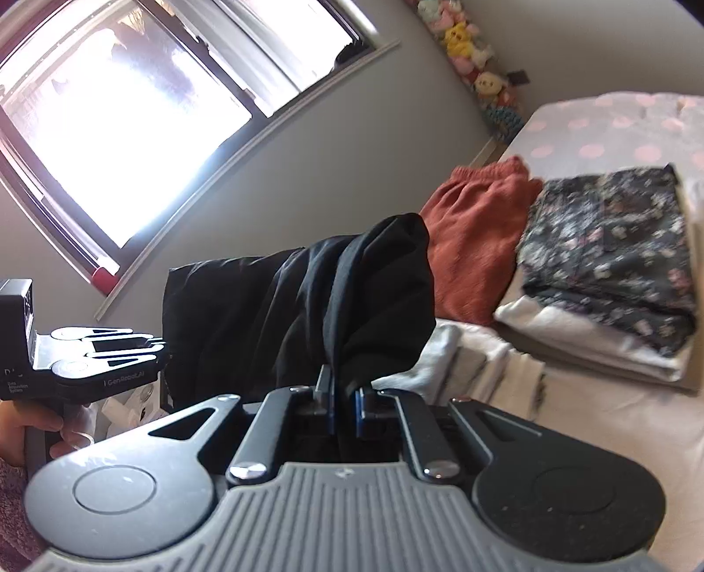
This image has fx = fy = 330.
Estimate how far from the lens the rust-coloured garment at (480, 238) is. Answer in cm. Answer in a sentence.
It's roughly 44.5cm from the lens.
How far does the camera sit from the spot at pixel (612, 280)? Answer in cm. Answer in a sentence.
Its depth is about 27.0cm.
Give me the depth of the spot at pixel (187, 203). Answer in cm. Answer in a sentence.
The spot at pixel (187, 203) sits about 109.9cm away.
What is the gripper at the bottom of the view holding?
A piece of black fabric
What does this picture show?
A gripper holds up a piece of black fabric beside a bed with folded clothes on it, while a hand holds another gripper device at the left, near a bright window.
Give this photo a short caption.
Folding laundry with handheld grippers
